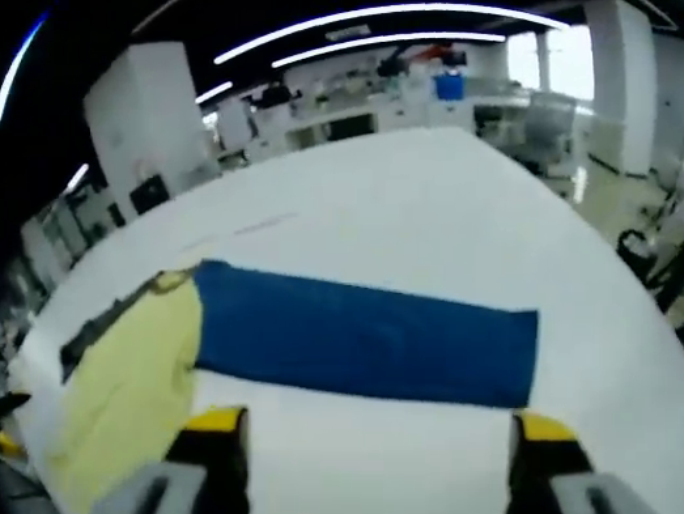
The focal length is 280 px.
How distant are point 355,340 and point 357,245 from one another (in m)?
0.148

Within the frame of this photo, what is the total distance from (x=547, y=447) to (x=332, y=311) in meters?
0.210

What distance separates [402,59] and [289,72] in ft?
8.046

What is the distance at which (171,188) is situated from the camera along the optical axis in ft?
7.826

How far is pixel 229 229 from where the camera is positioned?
511mm

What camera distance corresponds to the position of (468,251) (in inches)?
10.85

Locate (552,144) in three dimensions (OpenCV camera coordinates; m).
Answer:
(1.542, -0.921, 1.504)

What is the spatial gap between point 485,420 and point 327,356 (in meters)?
0.130

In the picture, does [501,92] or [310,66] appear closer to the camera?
[501,92]

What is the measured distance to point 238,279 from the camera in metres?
0.341

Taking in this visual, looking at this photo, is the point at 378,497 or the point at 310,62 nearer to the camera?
the point at 378,497

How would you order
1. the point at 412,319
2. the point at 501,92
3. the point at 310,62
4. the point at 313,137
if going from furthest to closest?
the point at 310,62, the point at 501,92, the point at 313,137, the point at 412,319

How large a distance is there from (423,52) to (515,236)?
6493 millimetres

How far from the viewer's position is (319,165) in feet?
2.373

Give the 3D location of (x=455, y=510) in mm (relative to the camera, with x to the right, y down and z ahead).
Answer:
(59, 139, 92)

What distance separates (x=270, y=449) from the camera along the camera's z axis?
15.5 centimetres

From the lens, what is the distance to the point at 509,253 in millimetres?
256

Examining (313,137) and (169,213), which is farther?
(313,137)

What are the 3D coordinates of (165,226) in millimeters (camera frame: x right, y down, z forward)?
(-570, -111, 750)

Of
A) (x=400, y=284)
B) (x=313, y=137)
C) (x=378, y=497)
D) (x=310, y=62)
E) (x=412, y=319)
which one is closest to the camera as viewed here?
(x=378, y=497)

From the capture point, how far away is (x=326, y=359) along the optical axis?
209 millimetres

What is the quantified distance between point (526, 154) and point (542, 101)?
622 millimetres

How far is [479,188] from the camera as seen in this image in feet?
1.304
